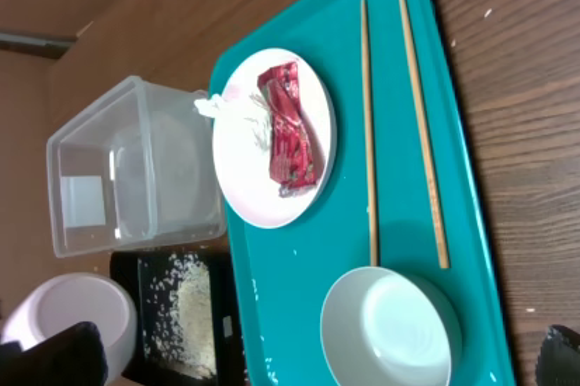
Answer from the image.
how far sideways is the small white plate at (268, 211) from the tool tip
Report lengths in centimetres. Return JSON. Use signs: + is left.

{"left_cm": 5.6}

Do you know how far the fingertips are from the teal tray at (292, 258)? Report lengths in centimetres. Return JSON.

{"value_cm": 38.8}

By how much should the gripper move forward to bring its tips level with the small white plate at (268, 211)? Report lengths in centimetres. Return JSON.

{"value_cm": 35.9}

